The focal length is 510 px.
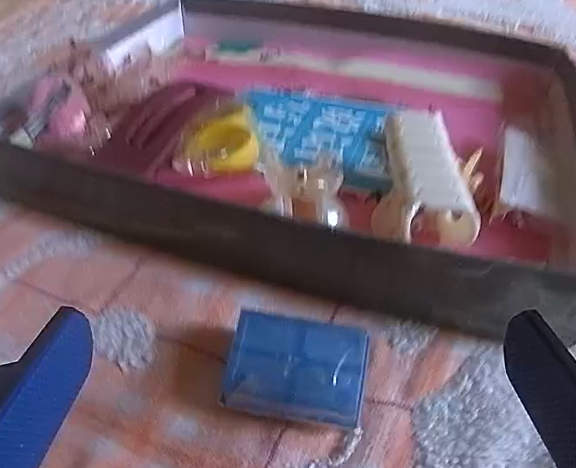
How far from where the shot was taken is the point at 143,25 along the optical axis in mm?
346

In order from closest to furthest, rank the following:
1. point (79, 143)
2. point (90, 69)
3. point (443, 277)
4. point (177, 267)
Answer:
point (443, 277) < point (177, 267) < point (79, 143) < point (90, 69)

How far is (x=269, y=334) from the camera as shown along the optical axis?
0.512 ft

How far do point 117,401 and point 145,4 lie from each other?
1.433 feet

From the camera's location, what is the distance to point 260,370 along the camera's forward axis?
15.0 cm

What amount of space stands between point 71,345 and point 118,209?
0.111 meters

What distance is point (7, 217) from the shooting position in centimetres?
22.7

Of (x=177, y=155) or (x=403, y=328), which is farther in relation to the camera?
(x=177, y=155)

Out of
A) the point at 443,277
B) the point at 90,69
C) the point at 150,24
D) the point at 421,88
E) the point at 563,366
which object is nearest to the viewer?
the point at 563,366

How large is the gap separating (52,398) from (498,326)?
14.6 centimetres

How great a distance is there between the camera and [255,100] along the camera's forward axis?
0.994 ft

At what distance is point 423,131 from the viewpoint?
0.208 metres

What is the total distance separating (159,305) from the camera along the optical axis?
19.0 cm

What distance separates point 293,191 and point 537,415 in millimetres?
132

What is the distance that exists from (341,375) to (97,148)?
0.153 m

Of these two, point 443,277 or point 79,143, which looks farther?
point 79,143

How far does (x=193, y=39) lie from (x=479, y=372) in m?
0.335

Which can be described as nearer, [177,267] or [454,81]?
[177,267]

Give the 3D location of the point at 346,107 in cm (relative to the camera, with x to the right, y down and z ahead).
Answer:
(3.5, -7.4, 29.5)

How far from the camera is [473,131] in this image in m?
0.278

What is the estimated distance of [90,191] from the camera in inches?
8.07

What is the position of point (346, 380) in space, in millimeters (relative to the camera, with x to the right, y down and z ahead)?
(17, 44, 148)

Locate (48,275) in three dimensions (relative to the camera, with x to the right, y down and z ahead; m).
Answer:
(-0.101, 0.020, 0.201)
